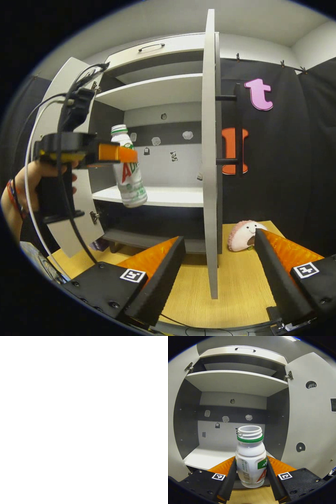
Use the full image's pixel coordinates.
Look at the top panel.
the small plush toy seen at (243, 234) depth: 0.530 m
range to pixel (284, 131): 0.661 m
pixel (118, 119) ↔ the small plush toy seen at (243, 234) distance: 0.863 m
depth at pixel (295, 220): 0.676 m
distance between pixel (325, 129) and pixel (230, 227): 0.937 m
